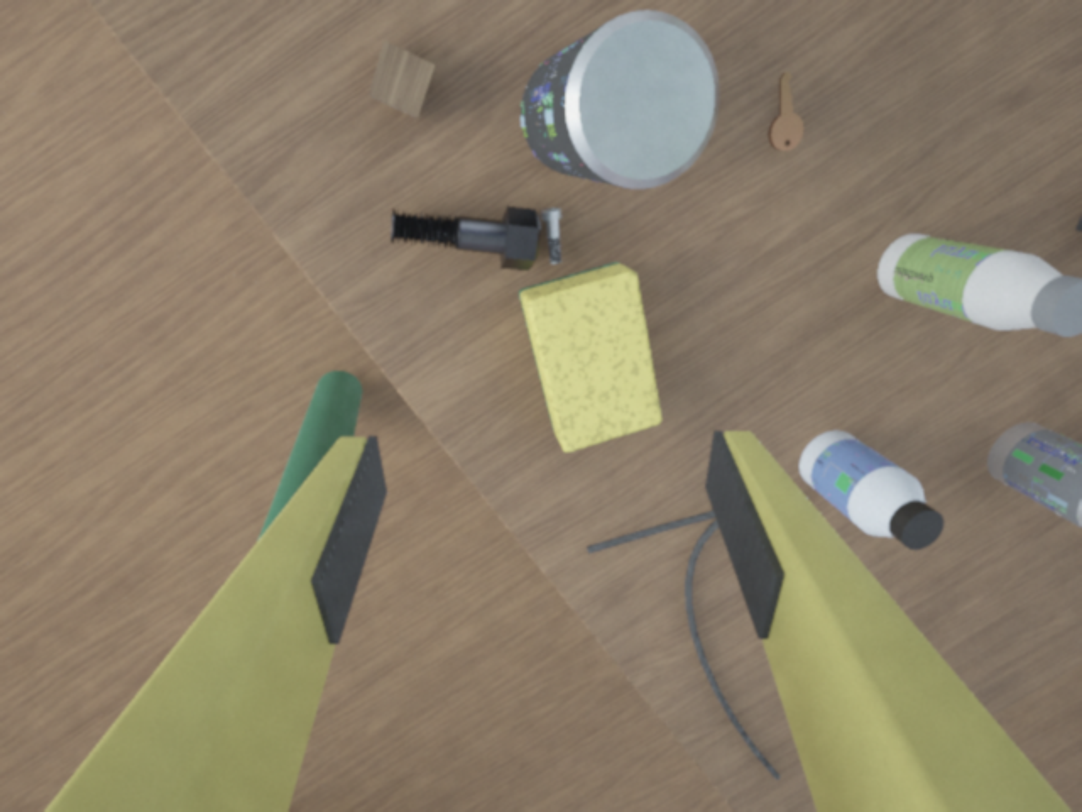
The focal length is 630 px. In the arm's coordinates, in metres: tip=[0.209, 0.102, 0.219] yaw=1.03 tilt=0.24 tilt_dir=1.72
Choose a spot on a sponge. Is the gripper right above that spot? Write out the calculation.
Sponge: pixel (592, 354)
Going straight down, the gripper lands at: (453, 245)
Offset right in the picture ≈ 0.080 m
Offset up in the picture ≈ -0.067 m
Picture right, in the arm's axes = (cos(yaw), sin(yaw)) = (cos(1.03), sin(1.03)) = (0.515, 0.857)
Picture up, in the arm's axes = (-sin(yaw), cos(yaw)) = (-0.857, 0.515)
Move = offset right · picture right + offset up · picture up = 0.080 · (0.515, 0.857) + (-0.067) · (-0.857, 0.515) = (0.099, 0.034) m
Goal = tip + move = (0.209, 0.102) + (0.099, 0.034) = (0.308, 0.136) m
Length of the move = √(0.099² + 0.034²) = 0.105 m
Lined up (within 0.02 m)? 0.105 ≥ 0.02, so no
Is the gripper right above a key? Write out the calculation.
Key: pixel (785, 119)
Going straight down, the gripper lands at: (453, 245)
Offset right in the picture ≈ 0.208 m
Offset up in the picture ≈ 0.064 m
Picture right, in the arm's axes = (cos(yaw), sin(yaw)) = (cos(1.03), sin(1.03)) = (0.515, 0.857)
Picture up, in the arm's axes = (-sin(yaw), cos(yaw)) = (-0.857, 0.515)
Move = offset right · picture right + offset up · picture up = 0.208 · (0.515, 0.857) + 0.064 · (-0.857, 0.515) = (0.052, 0.211) m
Goal = tip + move = (0.209, 0.102) + (0.052, 0.211) = (0.261, 0.313) m
Length of the move = √(0.052² + 0.211²) = 0.217 m
Lined up (within 0.02 m)? 0.217 ≥ 0.02, so no
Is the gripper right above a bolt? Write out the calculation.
Bolt: pixel (477, 234)
Going straight down, the gripper lands at: (453, 245)
Offset right in the picture ≈ 0.013 m
Offset up in the picture ≈ 0.007 m
Picture right, in the arm's axes = (cos(yaw), sin(yaw)) = (cos(1.03), sin(1.03)) = (0.515, 0.857)
Picture up, in the arm's axes = (-sin(yaw), cos(yaw)) = (-0.857, 0.515)
Move = offset right · picture right + offset up · picture up = 0.013 · (0.515, 0.857) + 0.007 · (-0.857, 0.515) = (0.001, 0.015) m
Goal = tip + move = (0.209, 0.102) + (0.001, 0.015) = (0.210, 0.117) m
Length of the move = √(0.001² + 0.015²) = 0.015 m
Lined up (within 0.02 m)? 0.015 < 0.02, so yes
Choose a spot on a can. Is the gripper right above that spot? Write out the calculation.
Can: pixel (624, 102)
Going straight down, the gripper lands at: (453, 245)
Offset right in the picture ≈ 0.067 m
Offset up in the picture ≈ 0.068 m
Picture right, in the arm's axes = (cos(yaw), sin(yaw)) = (cos(1.03), sin(1.03)) = (0.515, 0.857)
Picture up, in the arm's axes = (-sin(yaw), cos(yaw)) = (-0.857, 0.515)
Move = offset right · picture right + offset up · picture up = 0.067 · (0.515, 0.857) + 0.068 · (-0.857, 0.515) = (-0.024, 0.092) m
Goal = tip + move = (0.209, 0.102) + (-0.024, 0.092) = (0.185, 0.194) m
Length of the move = √((-0.024)² + 0.092²) = 0.095 m
Lined up (within 0.02 m)? 0.095 ≥ 0.02, so no
